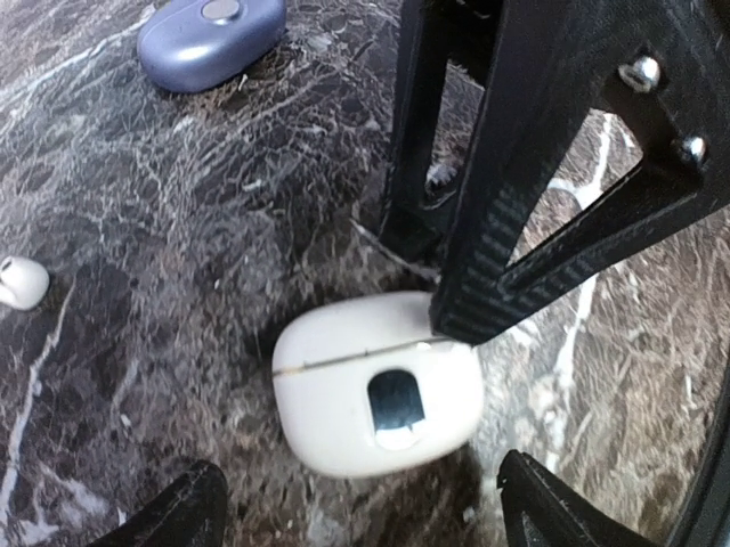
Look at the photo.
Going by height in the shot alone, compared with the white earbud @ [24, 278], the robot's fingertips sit lower.
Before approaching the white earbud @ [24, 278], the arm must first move 10.8 cm to the left and 4.8 cm up.
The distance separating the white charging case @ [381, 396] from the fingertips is 2.8 cm.
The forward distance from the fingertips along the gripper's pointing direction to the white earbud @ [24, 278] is 2.2 cm.
